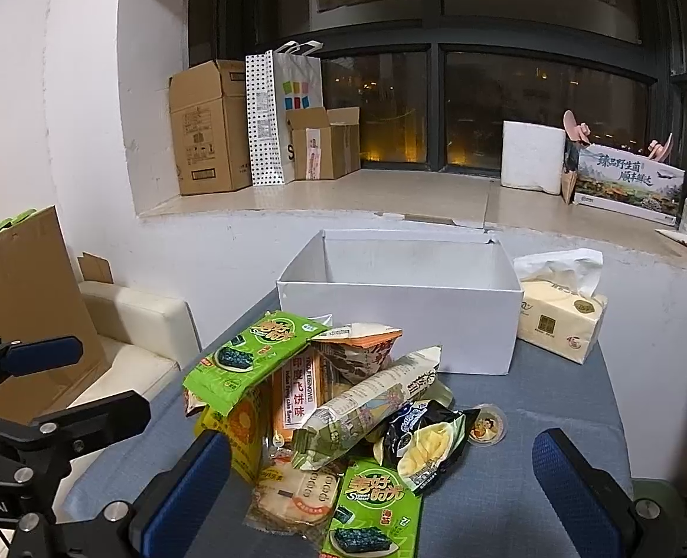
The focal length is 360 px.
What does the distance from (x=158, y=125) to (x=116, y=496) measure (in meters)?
0.990

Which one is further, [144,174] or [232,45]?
[232,45]

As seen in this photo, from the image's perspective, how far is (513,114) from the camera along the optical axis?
0.928 m

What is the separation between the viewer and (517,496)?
0.835ft

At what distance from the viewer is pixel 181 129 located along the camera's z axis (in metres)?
0.950

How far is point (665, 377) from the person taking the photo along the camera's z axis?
50.1cm

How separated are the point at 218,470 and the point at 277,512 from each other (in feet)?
0.675

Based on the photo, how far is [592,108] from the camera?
0.807 m

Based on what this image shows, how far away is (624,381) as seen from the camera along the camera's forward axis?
54.9 centimetres

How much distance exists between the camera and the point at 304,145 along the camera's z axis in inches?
38.53

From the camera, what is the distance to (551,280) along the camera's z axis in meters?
0.440

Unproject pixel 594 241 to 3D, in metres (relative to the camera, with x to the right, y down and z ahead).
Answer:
(0.412, -0.077, 0.500)

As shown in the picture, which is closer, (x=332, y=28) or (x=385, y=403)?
(x=385, y=403)

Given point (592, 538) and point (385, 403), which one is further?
point (385, 403)

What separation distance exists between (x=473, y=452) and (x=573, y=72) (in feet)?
3.547

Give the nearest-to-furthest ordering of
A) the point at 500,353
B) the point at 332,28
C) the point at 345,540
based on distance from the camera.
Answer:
the point at 345,540 → the point at 500,353 → the point at 332,28

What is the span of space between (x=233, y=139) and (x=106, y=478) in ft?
2.866

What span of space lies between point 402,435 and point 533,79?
3.476ft

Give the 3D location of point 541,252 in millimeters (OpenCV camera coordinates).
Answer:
(328, -54, 544)

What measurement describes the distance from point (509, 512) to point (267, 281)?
67.8cm

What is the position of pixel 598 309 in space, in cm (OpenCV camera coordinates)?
(33.5, 3.0, 39.3)

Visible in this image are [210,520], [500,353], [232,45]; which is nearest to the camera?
[210,520]

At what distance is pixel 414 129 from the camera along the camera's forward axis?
1.078m
